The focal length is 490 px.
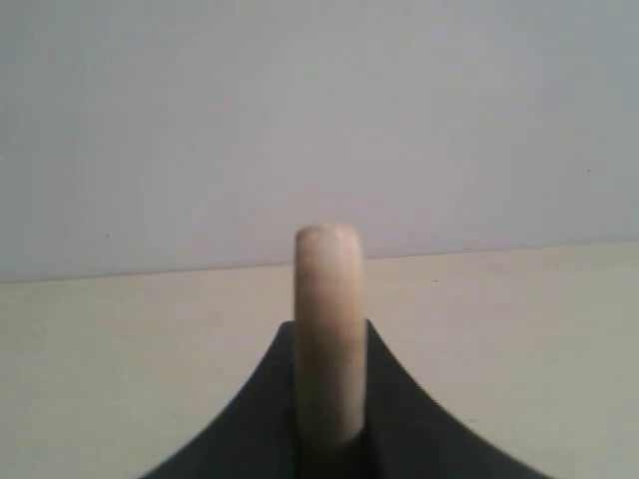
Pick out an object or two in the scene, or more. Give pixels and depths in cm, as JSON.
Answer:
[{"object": "paint brush", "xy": [328, 280], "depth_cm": 7.8}]

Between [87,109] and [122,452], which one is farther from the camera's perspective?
[87,109]

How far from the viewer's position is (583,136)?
46.1 cm

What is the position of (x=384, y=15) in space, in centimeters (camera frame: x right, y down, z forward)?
(5.4, -16.7, 40.3)

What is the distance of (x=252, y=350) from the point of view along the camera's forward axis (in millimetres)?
377

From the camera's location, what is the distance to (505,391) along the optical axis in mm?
328

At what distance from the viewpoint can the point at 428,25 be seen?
1.343 ft

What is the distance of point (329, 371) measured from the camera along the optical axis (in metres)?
0.078

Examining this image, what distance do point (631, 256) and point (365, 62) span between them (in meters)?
0.313

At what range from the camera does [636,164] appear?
18.76 inches

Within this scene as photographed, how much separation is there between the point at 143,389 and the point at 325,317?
312mm

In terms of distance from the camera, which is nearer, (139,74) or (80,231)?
(139,74)

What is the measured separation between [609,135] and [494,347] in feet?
0.796

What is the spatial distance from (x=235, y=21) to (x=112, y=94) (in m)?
0.121

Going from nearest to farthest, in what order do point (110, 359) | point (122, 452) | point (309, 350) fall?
point (309, 350) < point (122, 452) < point (110, 359)

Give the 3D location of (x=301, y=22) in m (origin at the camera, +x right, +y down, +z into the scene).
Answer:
(-0.014, -0.161, 0.402)

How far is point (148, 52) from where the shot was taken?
1.328 feet

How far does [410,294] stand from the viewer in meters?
0.434
